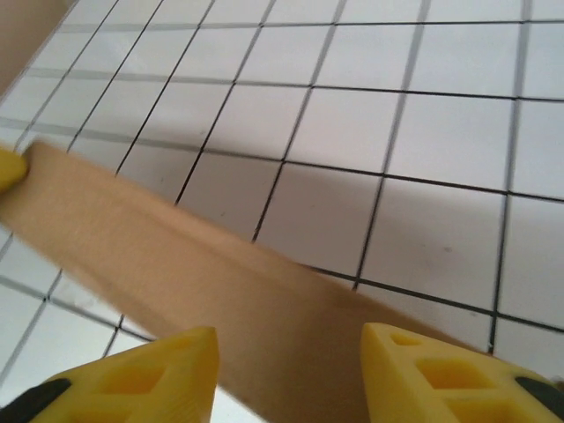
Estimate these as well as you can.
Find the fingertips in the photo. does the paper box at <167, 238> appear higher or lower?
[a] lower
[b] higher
[b] higher
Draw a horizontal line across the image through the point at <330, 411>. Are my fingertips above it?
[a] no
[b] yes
[b] yes
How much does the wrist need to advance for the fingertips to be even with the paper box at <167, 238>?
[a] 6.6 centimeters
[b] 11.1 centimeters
[a] 6.6 centimeters
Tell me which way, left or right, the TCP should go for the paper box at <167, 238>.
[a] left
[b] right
[a] left
